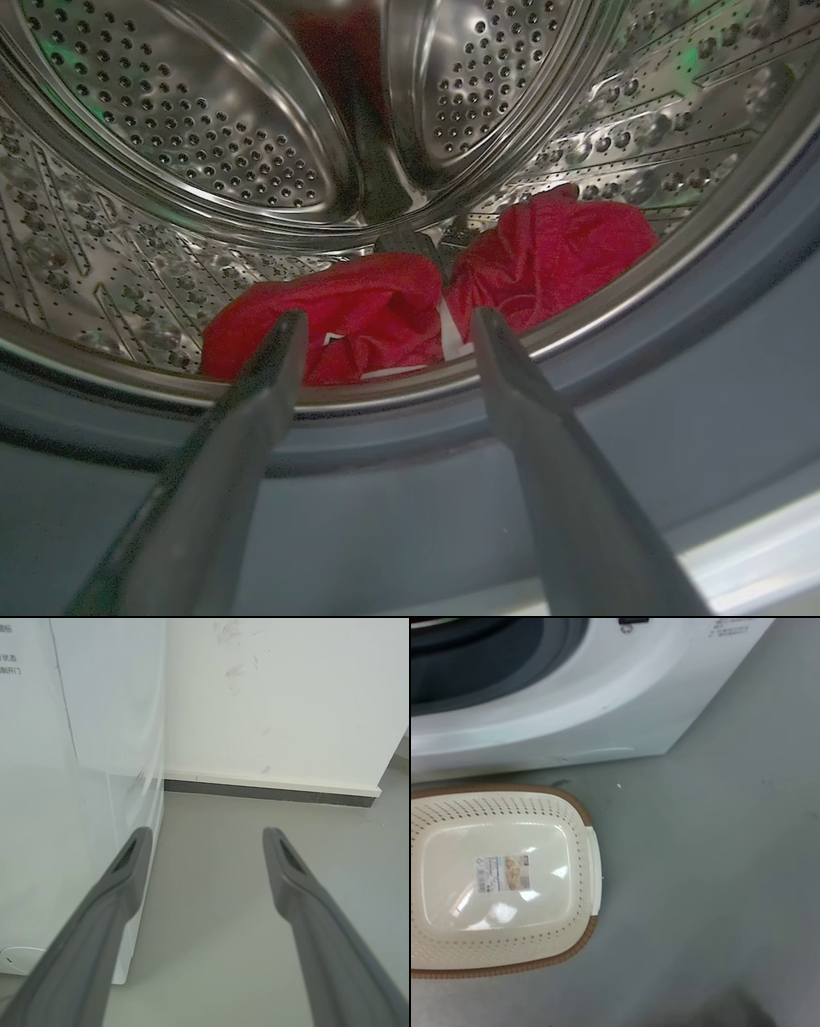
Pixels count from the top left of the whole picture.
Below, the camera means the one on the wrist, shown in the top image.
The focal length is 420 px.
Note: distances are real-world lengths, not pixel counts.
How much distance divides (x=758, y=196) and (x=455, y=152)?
0.340 m

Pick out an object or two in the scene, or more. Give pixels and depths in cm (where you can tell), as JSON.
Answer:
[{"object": "steel drum", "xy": [195, 128]}, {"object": "clothes", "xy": [358, 294], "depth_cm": 27.6}]

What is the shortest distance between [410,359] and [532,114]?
31.6 cm

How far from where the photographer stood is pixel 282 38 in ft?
1.210

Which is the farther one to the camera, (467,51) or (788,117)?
(467,51)

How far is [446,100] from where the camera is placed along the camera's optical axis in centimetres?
43.4

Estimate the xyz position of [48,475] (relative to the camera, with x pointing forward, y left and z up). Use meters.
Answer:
(0.116, 0.105, -0.049)

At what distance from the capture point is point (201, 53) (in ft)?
1.181

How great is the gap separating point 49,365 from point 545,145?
17.01 inches

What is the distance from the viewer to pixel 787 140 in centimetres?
16.1

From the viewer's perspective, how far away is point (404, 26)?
1.261ft

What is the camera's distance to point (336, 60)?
0.390 meters

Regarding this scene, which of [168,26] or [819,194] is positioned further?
[168,26]

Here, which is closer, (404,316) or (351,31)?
(404,316)

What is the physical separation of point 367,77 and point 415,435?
35.7cm

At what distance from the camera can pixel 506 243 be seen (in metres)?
0.324

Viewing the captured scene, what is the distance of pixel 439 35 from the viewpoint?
397 millimetres

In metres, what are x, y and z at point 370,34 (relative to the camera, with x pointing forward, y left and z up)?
(0.380, 0.037, 0.255)
